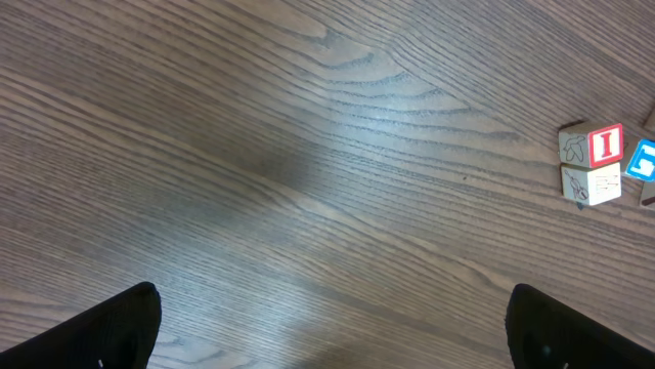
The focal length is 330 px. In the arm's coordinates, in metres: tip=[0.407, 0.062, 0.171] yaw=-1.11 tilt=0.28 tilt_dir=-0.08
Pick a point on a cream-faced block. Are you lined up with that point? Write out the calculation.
Cream-faced block: pixel (590, 185)
Spot straight below the gripper: (295, 179)
Error right in the picture ~ 0.243 m
Error up in the picture ~ -0.003 m
Picture right, in the arm's axes = (cos(yaw), sin(yaw)) = (cos(-1.11), sin(-1.11)) = (0.445, -0.896)
Picture up, in the arm's axes = (-sin(yaw), cos(yaw)) = (0.896, 0.445)
Move = error right * picture right + error up * picture up = 0.243 * (0.445, -0.896) + (-0.003) * (0.896, 0.445) = (0.105, -0.219) m
Target = tip + move = (0.407, 0.062) + (0.105, -0.219) = (0.512, -0.157) m
Length of the move = sqrt(0.105**2 + (-0.219)**2) = 0.243 m
Lined up (within 0.02 m)? 0.243 >= 0.02, so no
